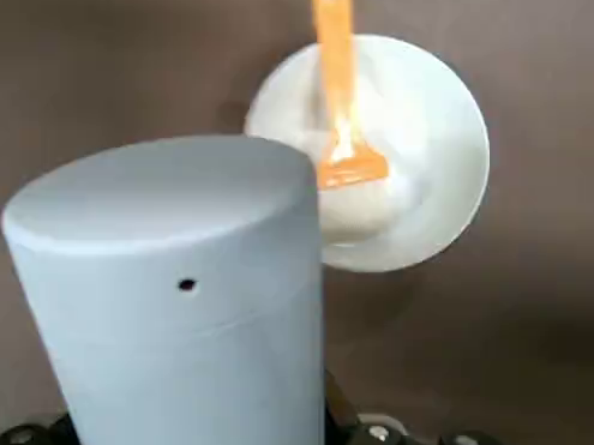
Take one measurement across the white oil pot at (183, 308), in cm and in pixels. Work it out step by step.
Physical size ≈ 5.1 cm
Edges: (40, 333), (322, 320)
Size in the image = √((322 − 40)² + (333 − 320)²) = 282 px
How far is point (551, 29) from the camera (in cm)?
28.6
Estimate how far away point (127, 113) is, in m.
0.274
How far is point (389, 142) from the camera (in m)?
0.241
